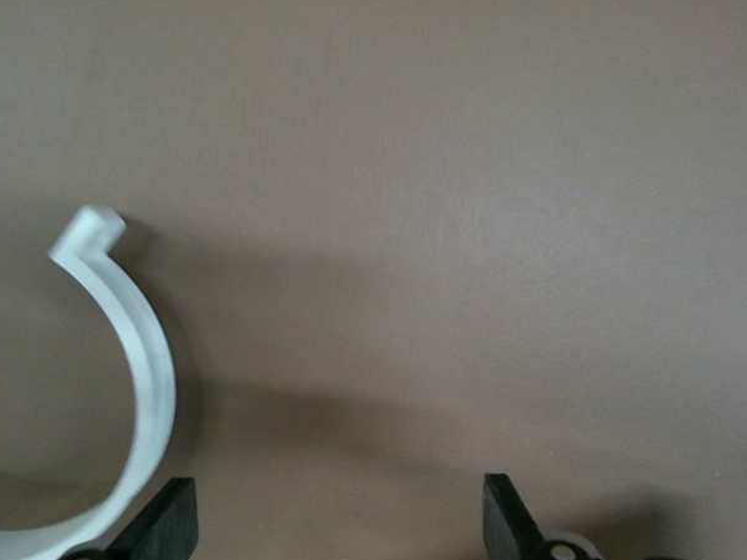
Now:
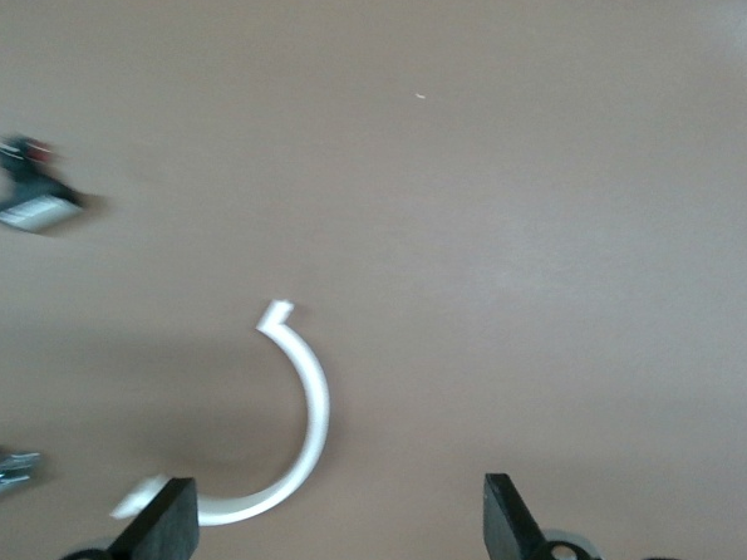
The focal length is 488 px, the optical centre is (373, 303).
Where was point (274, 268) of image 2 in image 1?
[87, 148]
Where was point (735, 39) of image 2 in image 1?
out of view
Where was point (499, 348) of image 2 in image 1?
[475, 334]
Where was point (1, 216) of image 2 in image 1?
out of view
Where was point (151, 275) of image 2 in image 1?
out of view
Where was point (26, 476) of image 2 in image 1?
out of view
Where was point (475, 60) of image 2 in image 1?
out of view
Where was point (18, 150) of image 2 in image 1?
out of view
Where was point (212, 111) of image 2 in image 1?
out of view
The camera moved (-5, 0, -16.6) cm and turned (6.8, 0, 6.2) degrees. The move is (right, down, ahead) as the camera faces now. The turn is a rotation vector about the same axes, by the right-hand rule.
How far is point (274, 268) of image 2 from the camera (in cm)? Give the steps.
Same point in image 1: (87, 148)
Lens distortion: small
Without the rotation = (87, 148) rotated by (-6.8, 0, -6.2) degrees = (83, 240)
Disparity in x = 83 - 274 = -191 px
Pixels from centre = 83 - 373 = -290 px
Depth = (focal length * move right - pixels from centre * move ahead) / disparity = (488 * (-5) - (-290) * (-16.6)) / (-191) = (-2440 - 4814) / (-191) = -7254 / (-191) = 38.0 cm
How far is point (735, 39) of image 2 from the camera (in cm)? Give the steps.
Same point in image 1: out of view, so can't triangulate
Depth: about 40.2 cm
